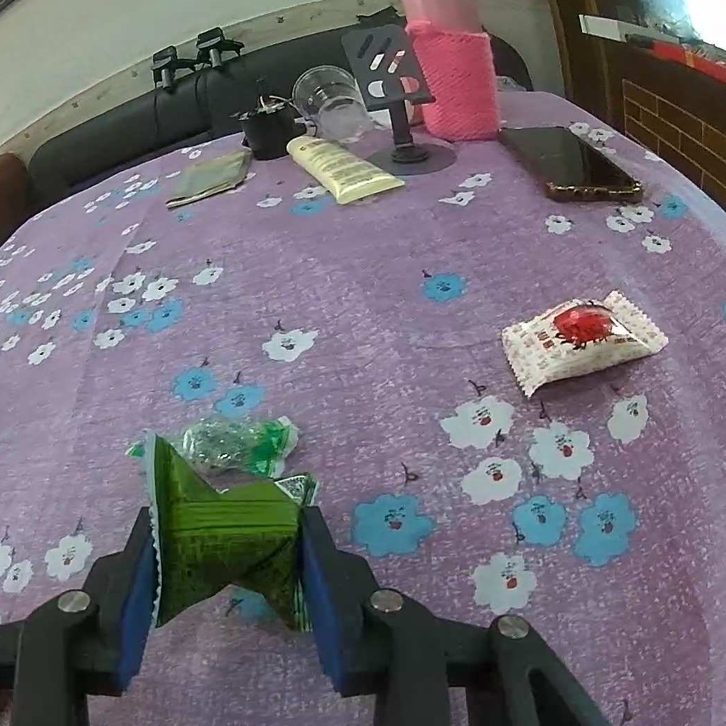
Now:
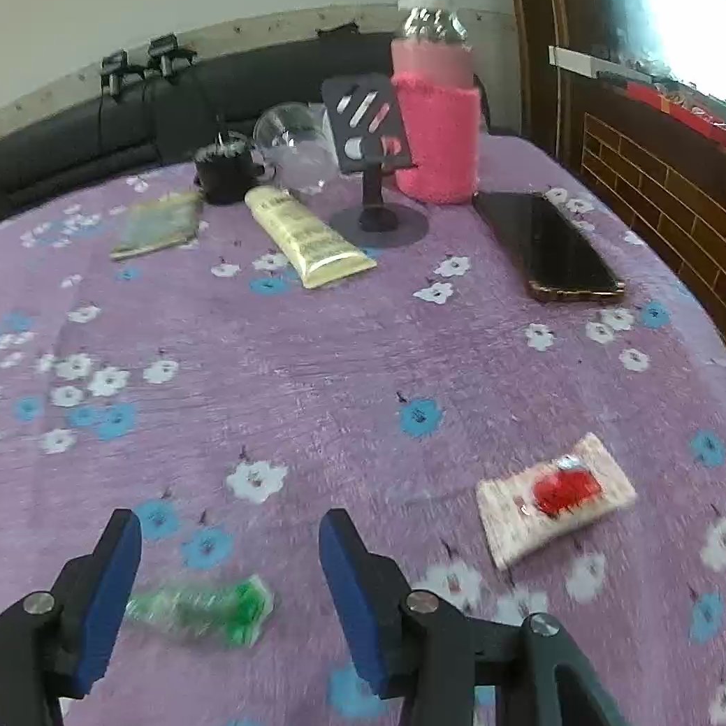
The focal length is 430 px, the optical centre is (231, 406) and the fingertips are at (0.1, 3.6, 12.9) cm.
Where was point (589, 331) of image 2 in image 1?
[610, 223]
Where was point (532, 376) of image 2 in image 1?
[553, 254]
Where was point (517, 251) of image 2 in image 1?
[536, 165]
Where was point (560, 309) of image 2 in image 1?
[580, 207]
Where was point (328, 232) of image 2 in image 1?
[359, 161]
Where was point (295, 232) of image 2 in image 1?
[330, 163]
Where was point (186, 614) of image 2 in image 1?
[216, 443]
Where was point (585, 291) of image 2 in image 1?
[601, 189]
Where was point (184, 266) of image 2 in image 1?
[232, 204]
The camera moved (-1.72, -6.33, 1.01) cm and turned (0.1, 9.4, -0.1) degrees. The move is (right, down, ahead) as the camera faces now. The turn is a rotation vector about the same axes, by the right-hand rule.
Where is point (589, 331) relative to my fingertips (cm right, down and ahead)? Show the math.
Match in image 1: (610, 223)
Lens distortion: too large to triangulate
Depth ≈ 18.4 cm
Right of the camera ≈ 21.0 cm
Down from the camera ≈ -4.4 cm
Offset = (right, down, depth) − fingertips = (21.0, -4.4, 18.4) − (0.1, 3.6, 12.9) = (20.9, -8.0, 5.5) cm
If I closed now, would that point be between the fingertips? no
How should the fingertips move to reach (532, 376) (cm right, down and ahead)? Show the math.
Match in image 1: (553, 254)
Lens distortion: too large to triangulate
Depth ≈ 18.2 cm
Right of the camera ≈ 15.6 cm
Down from the camera ≈ -1.6 cm
Offset = (right, down, depth) − fingertips = (15.6, -1.6, 18.2) − (0.1, 3.6, 12.9) = (15.5, -5.2, 5.3) cm
If I closed now, would that point be between the fingertips? no
